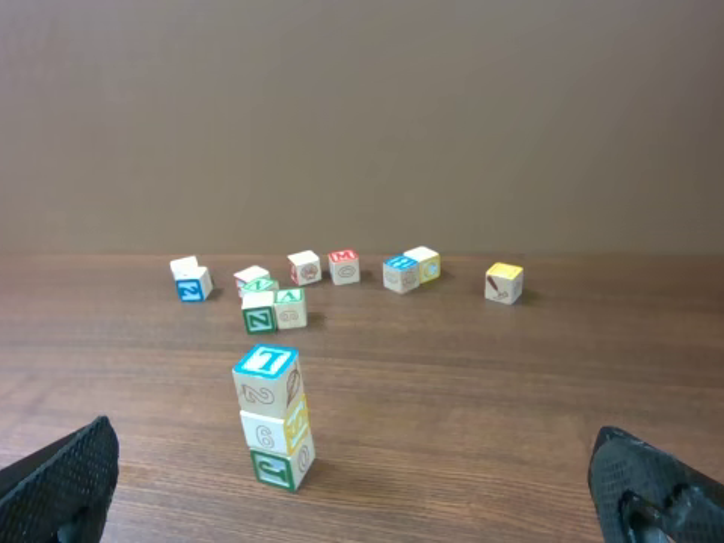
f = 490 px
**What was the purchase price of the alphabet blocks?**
The price of the alphabet blocks cannot be determined from the photo.

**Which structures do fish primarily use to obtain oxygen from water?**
Fish primarily use their gills to obtain oxygen from water.

**Question for the scene: gripper goes 0.23 meters ahead in its facing direction — is the tower at (272, 420) still beyond it? (Y/N)**
N

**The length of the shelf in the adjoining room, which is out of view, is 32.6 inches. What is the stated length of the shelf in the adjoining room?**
32.6 inches

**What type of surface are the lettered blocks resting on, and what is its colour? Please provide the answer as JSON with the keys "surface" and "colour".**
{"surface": "wood-look tabletop", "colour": "brown"}

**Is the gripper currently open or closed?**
The gripper is open.

